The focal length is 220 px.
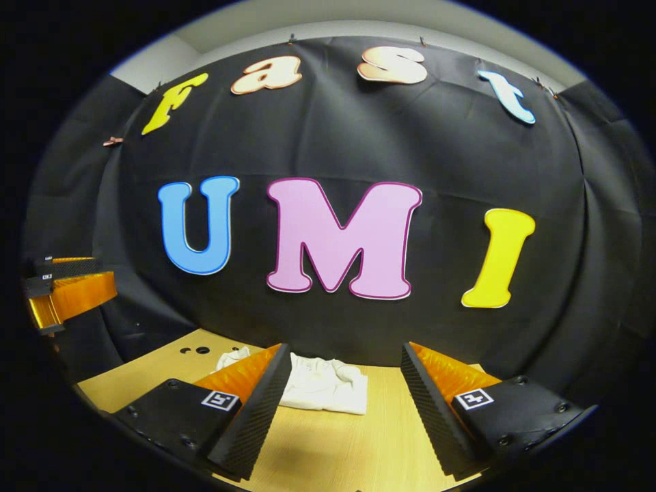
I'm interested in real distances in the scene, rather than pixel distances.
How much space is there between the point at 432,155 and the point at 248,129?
50.1cm

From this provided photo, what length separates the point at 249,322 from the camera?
0.645 m

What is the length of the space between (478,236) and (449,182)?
16.9 centimetres

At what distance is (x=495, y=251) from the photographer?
43.9cm

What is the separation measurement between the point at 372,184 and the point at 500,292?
0.485m

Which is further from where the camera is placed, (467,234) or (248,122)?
(248,122)

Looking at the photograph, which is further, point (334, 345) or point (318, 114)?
point (334, 345)

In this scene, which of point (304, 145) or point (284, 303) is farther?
point (284, 303)

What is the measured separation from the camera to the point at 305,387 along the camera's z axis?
49.5cm

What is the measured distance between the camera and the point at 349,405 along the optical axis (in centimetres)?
40.2

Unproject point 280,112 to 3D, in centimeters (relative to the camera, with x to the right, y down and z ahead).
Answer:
(-14.0, -41.9, 49.3)

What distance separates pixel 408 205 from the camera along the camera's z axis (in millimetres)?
465

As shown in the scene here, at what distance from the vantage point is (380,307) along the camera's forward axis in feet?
1.738

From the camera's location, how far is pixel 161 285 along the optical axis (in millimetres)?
683

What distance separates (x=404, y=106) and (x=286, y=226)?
1.507 ft

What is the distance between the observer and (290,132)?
0.493 metres

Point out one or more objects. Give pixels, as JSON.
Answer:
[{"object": "wooden table", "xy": [344, 437]}]

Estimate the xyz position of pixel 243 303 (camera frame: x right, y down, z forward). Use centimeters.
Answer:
(-26.3, 19.9, 62.0)
